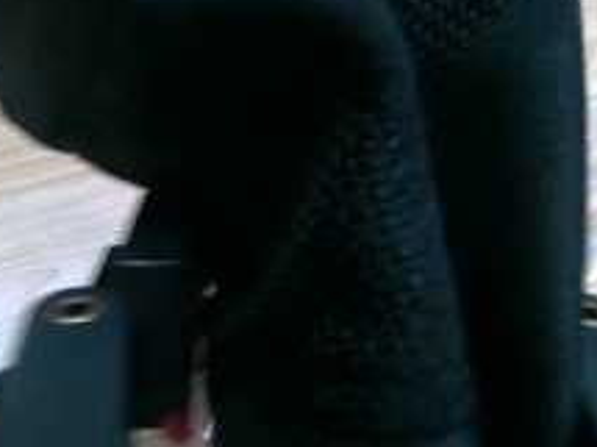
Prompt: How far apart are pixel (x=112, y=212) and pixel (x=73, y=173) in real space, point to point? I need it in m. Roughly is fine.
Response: About 0.04 m

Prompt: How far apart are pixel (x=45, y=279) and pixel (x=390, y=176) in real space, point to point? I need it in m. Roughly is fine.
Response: About 0.31 m

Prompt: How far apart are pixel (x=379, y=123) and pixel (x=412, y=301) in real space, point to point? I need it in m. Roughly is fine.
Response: About 0.02 m

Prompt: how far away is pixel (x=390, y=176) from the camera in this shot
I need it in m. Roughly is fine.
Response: About 0.06 m

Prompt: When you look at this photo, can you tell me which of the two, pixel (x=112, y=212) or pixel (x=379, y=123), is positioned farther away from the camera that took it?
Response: Pixel (x=112, y=212)

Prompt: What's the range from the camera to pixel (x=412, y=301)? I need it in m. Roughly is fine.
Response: About 0.06 m

